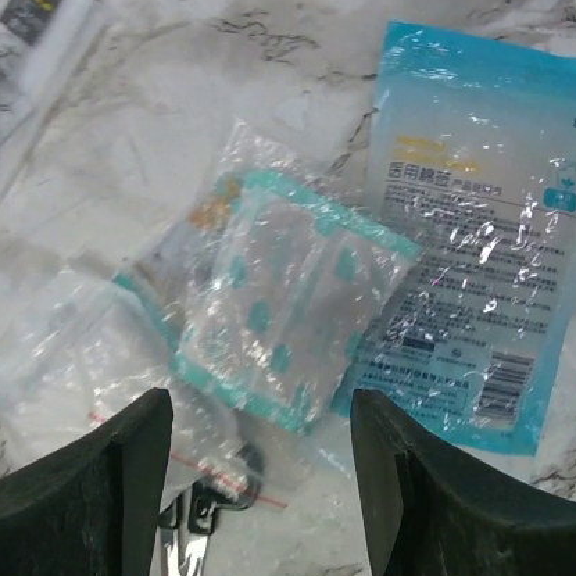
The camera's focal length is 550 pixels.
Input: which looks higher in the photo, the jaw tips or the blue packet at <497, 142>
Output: the blue packet at <497, 142>
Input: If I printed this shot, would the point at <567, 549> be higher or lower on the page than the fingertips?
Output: lower
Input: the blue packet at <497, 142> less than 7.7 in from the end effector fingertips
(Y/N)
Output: Y
